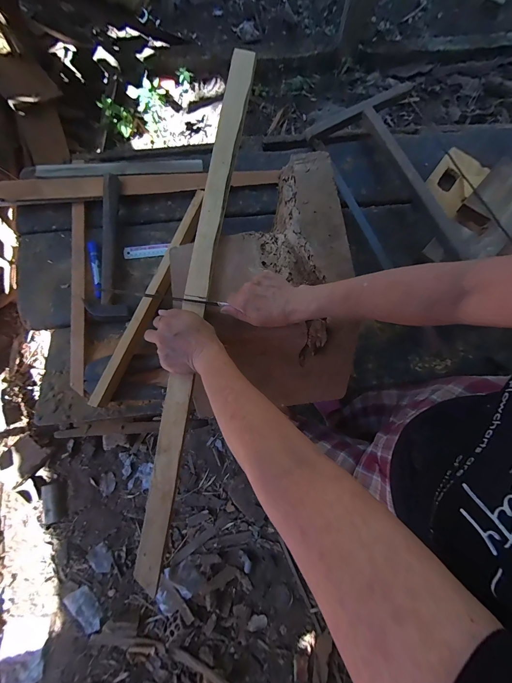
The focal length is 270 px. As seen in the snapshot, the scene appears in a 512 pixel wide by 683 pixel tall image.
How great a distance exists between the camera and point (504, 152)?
724mm

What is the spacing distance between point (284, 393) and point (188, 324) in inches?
9.80

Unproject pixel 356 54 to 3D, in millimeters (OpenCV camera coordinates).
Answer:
(527, -1500, 1414)

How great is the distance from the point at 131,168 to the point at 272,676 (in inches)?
71.56

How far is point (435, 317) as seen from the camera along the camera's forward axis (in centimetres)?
32.9

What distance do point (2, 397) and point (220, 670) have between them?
4.490 ft

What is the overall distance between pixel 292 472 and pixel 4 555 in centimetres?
146.1

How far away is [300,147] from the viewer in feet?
2.302

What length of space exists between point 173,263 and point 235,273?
0.356 ft

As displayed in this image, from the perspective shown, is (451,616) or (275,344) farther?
(275,344)

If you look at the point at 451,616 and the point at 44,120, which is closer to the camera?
the point at 451,616

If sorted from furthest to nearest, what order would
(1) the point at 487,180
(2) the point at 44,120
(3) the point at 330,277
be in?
(2) the point at 44,120 → (1) the point at 487,180 → (3) the point at 330,277

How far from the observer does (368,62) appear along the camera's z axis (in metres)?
1.467

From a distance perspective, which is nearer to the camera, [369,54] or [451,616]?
[451,616]

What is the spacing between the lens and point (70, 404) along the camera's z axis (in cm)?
56.8

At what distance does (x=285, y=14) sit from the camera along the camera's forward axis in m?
1.651

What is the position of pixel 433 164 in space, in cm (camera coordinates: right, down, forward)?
(45.6, -45.4, 69.6)

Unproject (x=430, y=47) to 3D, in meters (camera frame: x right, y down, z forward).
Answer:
(0.989, -1.664, 1.535)

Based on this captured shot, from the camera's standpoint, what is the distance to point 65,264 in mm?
624

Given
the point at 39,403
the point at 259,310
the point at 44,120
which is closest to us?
the point at 259,310

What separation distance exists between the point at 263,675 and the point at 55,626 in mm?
807

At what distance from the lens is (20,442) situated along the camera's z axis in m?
1.034

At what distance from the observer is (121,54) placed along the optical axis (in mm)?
1441
